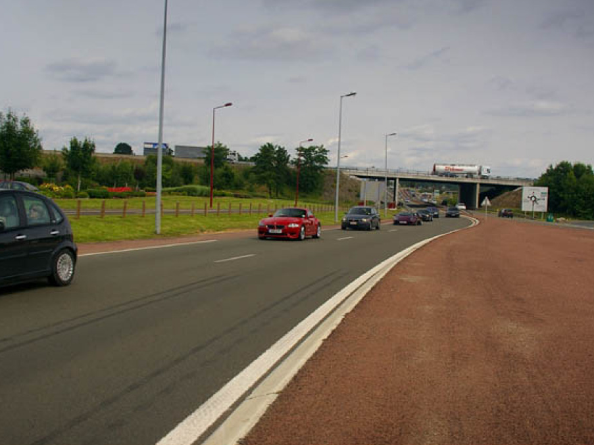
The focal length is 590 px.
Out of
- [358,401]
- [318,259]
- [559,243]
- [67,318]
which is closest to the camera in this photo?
[358,401]

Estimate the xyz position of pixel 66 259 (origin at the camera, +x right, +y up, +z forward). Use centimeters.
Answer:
(-413, -67, 1048)

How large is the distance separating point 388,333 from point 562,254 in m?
16.7

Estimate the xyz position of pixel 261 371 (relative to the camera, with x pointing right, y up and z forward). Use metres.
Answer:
(-0.33, -1.39, 5.51)

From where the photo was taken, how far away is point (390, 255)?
753 inches

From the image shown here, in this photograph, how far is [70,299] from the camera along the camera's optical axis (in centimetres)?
906

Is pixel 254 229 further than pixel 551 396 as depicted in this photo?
Yes

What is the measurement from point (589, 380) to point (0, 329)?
20.7ft

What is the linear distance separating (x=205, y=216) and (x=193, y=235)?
406 inches

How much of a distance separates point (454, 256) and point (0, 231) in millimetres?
14177

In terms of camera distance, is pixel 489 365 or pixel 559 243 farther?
pixel 559 243

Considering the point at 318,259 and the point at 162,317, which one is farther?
the point at 318,259

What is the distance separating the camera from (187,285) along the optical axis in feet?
35.7

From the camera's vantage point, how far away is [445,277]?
524 inches

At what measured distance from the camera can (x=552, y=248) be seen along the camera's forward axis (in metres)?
25.3

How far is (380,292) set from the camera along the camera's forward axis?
10.7 meters

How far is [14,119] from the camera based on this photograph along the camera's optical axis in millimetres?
51126

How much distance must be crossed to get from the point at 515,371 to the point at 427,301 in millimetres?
4189

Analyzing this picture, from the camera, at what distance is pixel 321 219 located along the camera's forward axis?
179ft

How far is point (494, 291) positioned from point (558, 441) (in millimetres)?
7521

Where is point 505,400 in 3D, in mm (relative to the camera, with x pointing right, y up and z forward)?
(1695, -1451, 4859)

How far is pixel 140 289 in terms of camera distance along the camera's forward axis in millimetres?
10258

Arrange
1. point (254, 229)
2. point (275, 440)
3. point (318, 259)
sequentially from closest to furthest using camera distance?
point (275, 440), point (318, 259), point (254, 229)
